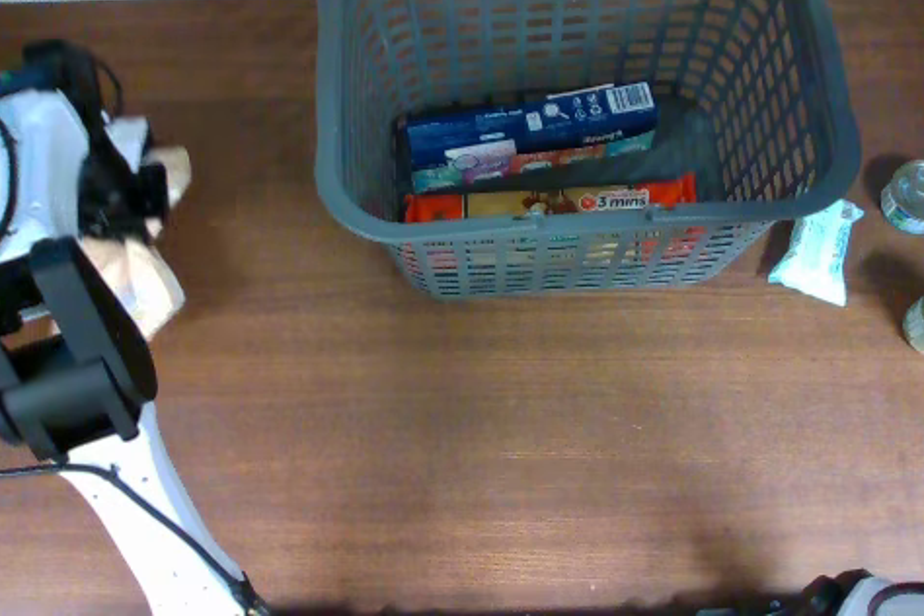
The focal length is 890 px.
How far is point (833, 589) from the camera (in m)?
0.707
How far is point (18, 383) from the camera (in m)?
0.547
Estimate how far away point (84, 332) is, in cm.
54.5
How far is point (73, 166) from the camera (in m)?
0.653
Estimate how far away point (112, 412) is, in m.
0.568
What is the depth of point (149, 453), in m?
0.602
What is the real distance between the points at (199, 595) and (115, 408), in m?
0.174
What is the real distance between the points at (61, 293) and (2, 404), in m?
0.087
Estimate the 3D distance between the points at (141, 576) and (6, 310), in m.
0.211
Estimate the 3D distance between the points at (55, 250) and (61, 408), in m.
0.102
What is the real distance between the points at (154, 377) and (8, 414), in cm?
9.1
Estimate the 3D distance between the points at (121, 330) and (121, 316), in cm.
1.3
